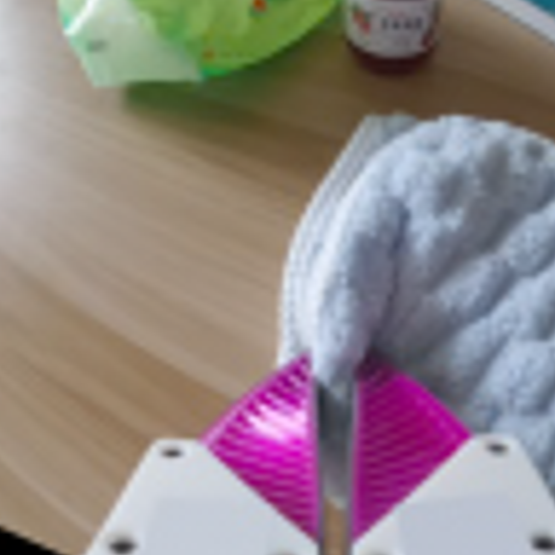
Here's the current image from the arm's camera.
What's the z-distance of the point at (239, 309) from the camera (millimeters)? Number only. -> 228
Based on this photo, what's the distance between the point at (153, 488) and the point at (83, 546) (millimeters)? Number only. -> 137
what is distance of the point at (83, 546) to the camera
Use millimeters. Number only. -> 187
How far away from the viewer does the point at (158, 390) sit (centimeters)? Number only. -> 21.6
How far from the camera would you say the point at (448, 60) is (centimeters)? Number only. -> 27.7
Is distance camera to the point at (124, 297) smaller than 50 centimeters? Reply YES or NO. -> YES
